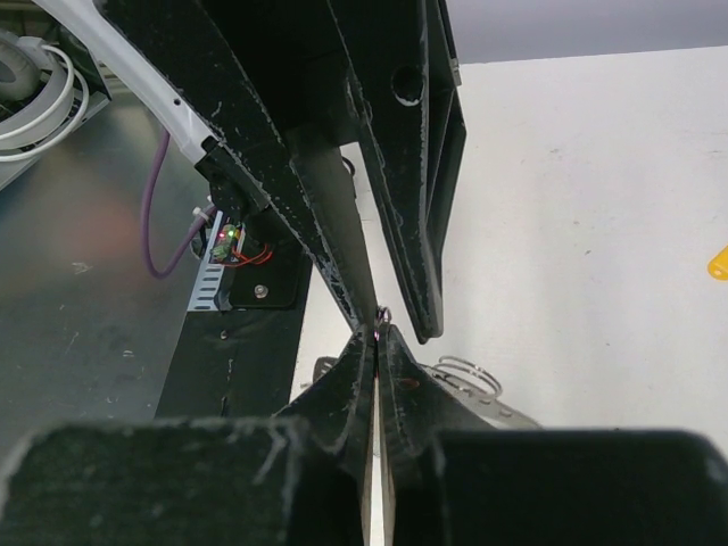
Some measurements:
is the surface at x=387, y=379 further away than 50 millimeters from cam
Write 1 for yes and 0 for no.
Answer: 1
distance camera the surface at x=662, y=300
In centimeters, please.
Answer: Close to 42.8 centimeters.
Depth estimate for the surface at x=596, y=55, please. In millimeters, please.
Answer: 602 millimeters.
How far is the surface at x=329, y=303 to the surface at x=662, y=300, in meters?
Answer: It comes to 0.308 meters.
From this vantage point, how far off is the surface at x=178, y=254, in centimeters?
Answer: I'd estimate 55.1 centimeters.
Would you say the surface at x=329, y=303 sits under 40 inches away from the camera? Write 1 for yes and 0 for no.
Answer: 1
